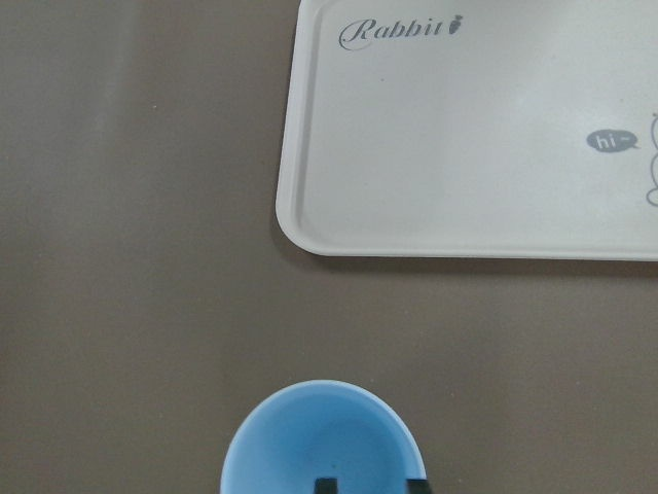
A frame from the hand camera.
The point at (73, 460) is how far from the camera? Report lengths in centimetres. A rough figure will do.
27 cm.
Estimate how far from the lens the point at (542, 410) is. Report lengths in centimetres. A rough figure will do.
25 cm.
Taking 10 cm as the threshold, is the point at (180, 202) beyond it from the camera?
Yes.
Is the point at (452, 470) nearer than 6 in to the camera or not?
No.
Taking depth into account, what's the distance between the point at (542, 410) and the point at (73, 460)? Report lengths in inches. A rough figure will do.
10 in.
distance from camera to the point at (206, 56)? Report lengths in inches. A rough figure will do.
14 in.
